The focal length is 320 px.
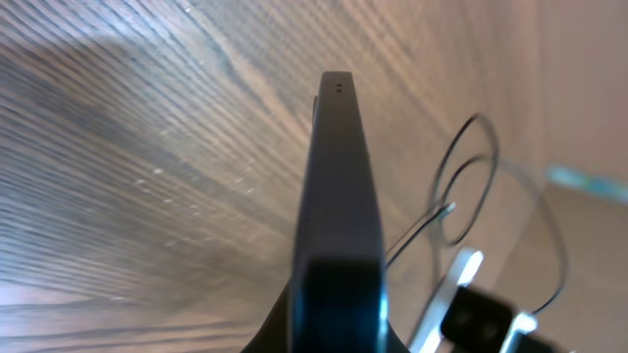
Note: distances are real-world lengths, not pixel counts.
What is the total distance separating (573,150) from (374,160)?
671 millimetres

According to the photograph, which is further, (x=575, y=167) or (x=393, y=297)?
(x=575, y=167)

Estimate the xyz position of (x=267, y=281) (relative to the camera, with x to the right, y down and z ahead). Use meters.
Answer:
(-0.040, 0.088, 0.268)

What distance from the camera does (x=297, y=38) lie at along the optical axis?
21.5 cm

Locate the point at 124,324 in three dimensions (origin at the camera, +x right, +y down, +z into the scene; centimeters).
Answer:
(-11.8, 9.1, 19.6)

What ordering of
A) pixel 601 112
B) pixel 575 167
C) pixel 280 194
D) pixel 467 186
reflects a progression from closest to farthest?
pixel 280 194, pixel 467 186, pixel 601 112, pixel 575 167

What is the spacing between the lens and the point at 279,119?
22.5 cm

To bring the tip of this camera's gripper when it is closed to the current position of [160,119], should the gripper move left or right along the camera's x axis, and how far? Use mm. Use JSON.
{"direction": "left", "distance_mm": 83}

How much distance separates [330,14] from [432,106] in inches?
7.05

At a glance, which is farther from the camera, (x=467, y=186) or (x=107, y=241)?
(x=467, y=186)

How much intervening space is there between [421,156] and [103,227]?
1.034ft

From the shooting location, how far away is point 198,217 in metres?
0.207

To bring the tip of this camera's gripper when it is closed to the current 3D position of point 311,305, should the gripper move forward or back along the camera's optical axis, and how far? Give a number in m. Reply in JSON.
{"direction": "back", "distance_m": 0.047}

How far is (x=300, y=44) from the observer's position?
0.218m

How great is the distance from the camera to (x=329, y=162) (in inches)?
2.80

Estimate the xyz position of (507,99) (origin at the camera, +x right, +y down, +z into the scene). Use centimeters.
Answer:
(30.2, -12.2, 49.4)

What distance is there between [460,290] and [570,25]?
48.3cm

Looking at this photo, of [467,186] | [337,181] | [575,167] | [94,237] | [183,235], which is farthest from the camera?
[575,167]

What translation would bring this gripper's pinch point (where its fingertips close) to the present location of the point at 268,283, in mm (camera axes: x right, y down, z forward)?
(-38, 56, 174)

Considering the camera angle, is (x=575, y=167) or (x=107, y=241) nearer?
(x=107, y=241)

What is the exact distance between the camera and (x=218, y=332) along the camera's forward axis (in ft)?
0.817

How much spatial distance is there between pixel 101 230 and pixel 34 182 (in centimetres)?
3.9

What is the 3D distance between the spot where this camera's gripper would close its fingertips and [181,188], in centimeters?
13.0

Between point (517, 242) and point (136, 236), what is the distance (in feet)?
3.087

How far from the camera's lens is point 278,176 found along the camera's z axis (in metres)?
0.240

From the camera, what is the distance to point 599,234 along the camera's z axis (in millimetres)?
773

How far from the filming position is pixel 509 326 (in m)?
0.185
